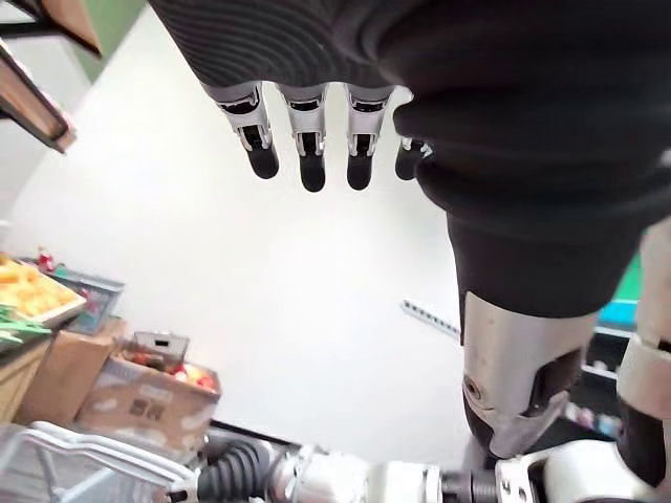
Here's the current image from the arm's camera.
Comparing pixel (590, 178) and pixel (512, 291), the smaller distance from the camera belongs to pixel (590, 178).
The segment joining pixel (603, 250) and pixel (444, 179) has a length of 0.04m.
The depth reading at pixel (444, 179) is 0.07m.
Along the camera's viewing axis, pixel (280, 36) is 0.07m out.
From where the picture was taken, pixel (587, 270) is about 0.07m away.
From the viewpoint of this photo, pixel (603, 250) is 0.07m away.
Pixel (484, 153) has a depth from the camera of 0.06m.
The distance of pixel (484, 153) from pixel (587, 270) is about 0.04m.
